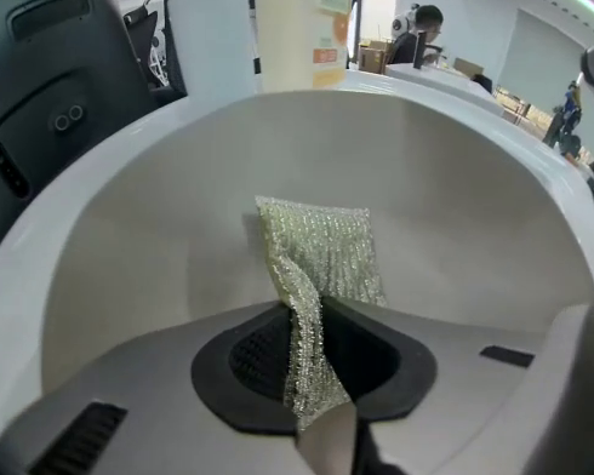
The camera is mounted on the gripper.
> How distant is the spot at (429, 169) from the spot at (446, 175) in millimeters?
About 15 mm apart.
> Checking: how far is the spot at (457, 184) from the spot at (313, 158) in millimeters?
That's roughly 120 mm.
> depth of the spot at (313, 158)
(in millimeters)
I'd estimate 130 mm.
